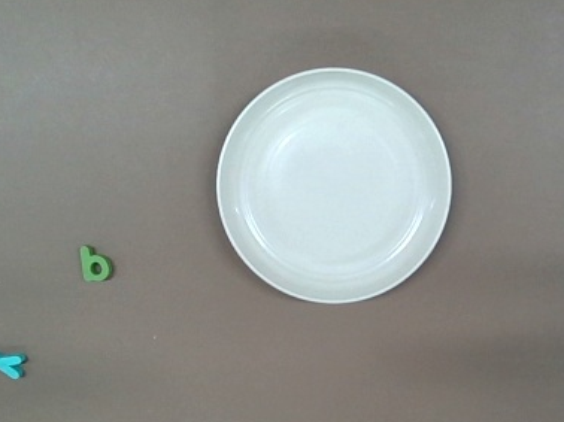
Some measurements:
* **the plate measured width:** 0.198m.
